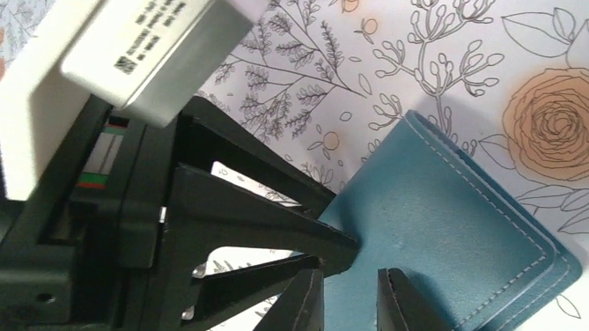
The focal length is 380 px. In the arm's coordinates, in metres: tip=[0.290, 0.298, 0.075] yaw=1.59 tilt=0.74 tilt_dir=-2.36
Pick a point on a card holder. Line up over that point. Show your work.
Card holder: pixel (432, 217)
Where the gripper would land: (427, 257)
Gap right in the picture ≈ 0.002 m
Gap up in the picture ≈ 0.014 m
Picture right, in the arm's axes = (cos(yaw), sin(yaw)) = (cos(1.59), sin(1.59)) = (-0.019, 1.000)
Picture up, in the arm's axes = (-sin(yaw), cos(yaw)) = (-1.000, -0.019)
Move = gap right * picture right + gap up * picture up = 0.002 * (-0.019, 1.000) + 0.014 * (-1.000, -0.019) = (-0.014, 0.002) m
Goal = tip + move = (0.290, 0.298) + (-0.014, 0.002) = (0.276, 0.300) m
Length of the move = sqrt((-0.014)^2 + 0.002^2) = 0.014 m
Lined up already (within 0.02 m)? 0.014 < 0.02, so yes
